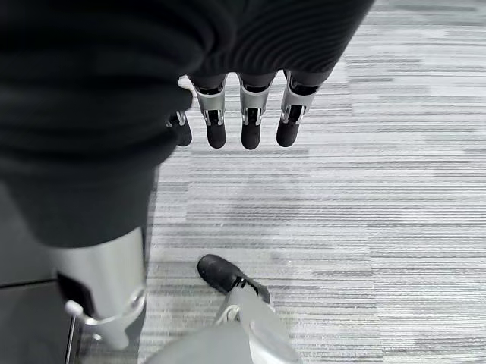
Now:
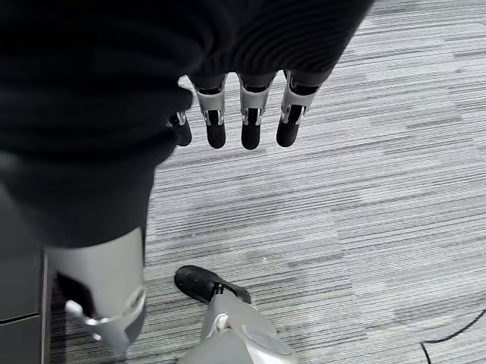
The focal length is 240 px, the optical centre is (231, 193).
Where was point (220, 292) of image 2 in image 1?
[240, 286]
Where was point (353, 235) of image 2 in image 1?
[386, 255]
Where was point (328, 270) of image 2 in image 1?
[353, 285]
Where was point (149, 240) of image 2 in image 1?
[178, 222]
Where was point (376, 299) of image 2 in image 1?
[398, 324]
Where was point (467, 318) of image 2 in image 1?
out of view
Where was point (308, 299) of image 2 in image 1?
[328, 310]
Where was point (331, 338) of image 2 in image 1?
[345, 354]
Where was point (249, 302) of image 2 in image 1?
[268, 302]
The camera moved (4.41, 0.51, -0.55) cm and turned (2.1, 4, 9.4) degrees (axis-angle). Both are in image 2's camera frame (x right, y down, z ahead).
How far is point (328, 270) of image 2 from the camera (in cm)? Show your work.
Match in image 1: (353, 285)
Lens distortion: small
With the camera's turn undone = (353, 285) rotated by (-2.1, -4, -9.4) degrees = (348, 272)
Shift in x = 348 - 328 = 20 px
Pixels from centre = 348 - 231 = 117 px
Depth = (focal length * move right - pixels from centre * move ahead) / shift = (240 * 4.41 - 117 * (-0.55)) / 20 = (1058.4 - (-64.35)) / 20 = 1122.75 / 20 = 56.1 cm
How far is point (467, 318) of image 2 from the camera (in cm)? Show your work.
Match in image 1: out of view, so can't triangulate
Depth ≈ 52.7 cm
